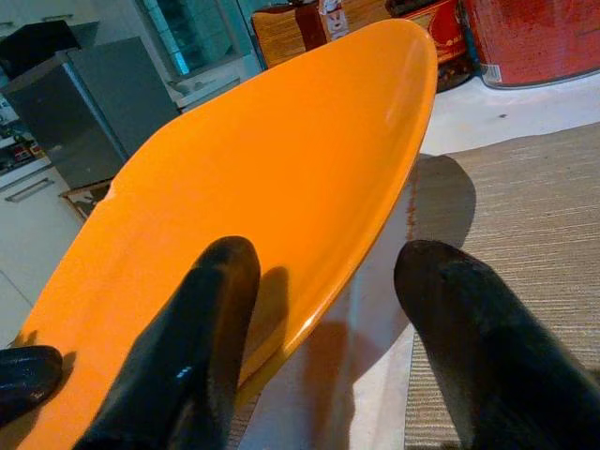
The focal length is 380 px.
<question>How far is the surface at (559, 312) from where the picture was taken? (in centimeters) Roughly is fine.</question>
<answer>10 centimeters</answer>
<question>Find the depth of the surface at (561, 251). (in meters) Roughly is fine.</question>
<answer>0.12 meters</answer>
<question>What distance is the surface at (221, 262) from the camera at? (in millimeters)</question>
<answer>85 millimeters</answer>
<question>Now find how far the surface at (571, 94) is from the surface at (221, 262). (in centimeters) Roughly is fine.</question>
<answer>26 centimeters</answer>
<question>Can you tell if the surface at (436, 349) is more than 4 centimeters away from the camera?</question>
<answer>Yep</answer>
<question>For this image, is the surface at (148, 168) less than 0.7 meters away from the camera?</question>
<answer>Yep</answer>
